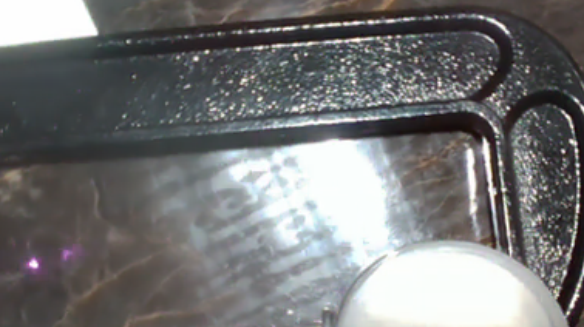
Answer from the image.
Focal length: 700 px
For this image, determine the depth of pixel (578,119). approx. 0.257 metres
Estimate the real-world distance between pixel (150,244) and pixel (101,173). approx. 0.035 metres
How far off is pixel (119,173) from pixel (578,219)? approx. 0.177 metres
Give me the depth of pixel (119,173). approx. 0.282 metres
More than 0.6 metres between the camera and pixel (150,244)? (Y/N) N
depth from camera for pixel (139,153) approx. 0.280 metres
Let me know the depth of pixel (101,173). approx. 0.283 metres
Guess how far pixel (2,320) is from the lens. approx. 0.277 metres
